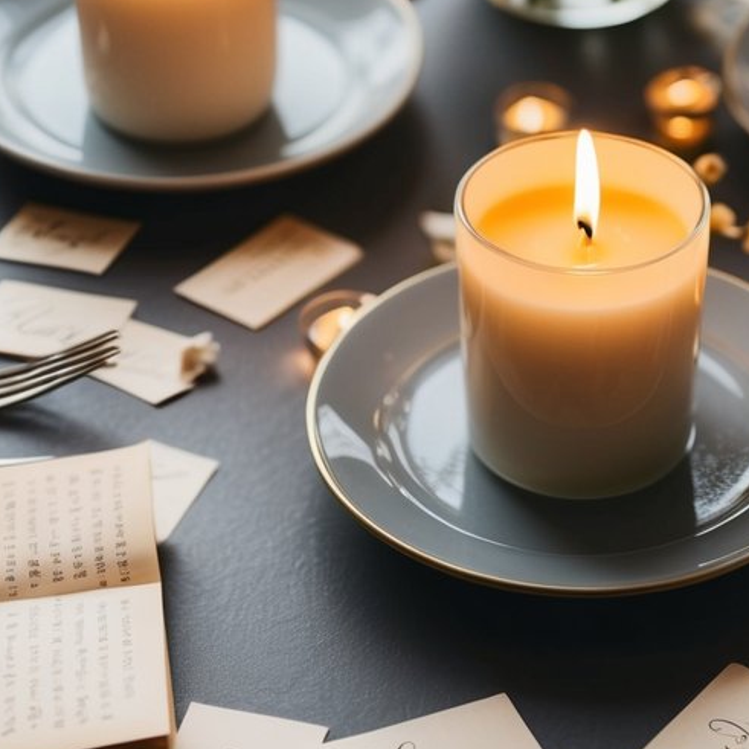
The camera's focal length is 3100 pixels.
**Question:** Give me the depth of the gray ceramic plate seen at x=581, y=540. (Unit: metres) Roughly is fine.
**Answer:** About 0.94m.

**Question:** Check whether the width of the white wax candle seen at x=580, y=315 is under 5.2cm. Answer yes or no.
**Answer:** no

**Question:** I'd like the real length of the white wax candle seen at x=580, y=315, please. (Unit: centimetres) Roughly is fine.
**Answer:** Roughly 11cm.

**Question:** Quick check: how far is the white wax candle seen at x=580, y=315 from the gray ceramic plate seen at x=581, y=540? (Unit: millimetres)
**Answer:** approx 71mm

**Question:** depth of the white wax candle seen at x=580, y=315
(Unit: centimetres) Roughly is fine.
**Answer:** 93cm from the camera.

